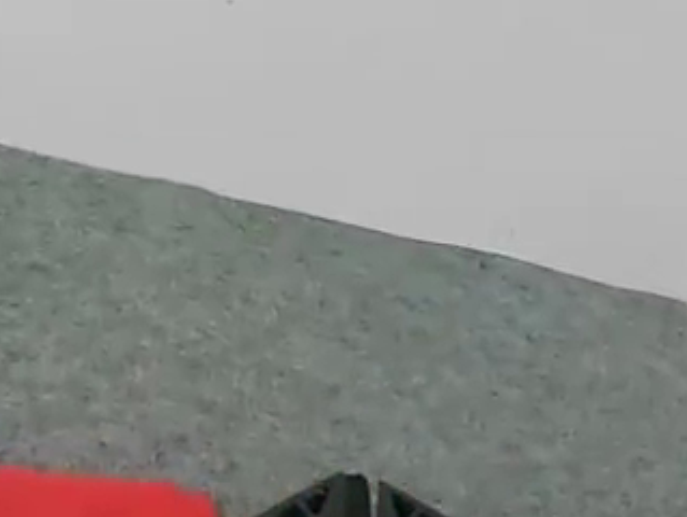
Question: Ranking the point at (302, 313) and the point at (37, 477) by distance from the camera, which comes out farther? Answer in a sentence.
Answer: Seen from the camera, of the point at (302, 313) and the point at (37, 477) the further one is the point at (302, 313).

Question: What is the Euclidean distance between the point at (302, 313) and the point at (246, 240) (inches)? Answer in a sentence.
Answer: As the crow flies, the point at (302, 313) to the point at (246, 240) is 2.5 in.

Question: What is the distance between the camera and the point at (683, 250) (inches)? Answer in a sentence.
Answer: In this image, the depth of the point at (683, 250) is roughly 27.5 in.

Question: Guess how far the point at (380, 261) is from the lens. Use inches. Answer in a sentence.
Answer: From the lens, the point at (380, 261) is about 25.1 in away.

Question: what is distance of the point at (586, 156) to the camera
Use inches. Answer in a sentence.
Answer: Seen from the camera, the point at (586, 156) lies at a depth of 25.1 in.

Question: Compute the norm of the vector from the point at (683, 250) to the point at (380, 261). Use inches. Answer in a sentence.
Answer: The real-world distance between the point at (683, 250) and the point at (380, 261) is approximately 9.1 in.

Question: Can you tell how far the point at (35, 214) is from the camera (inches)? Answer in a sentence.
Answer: The point at (35, 214) lies at roughly 22.3 in from the camera.

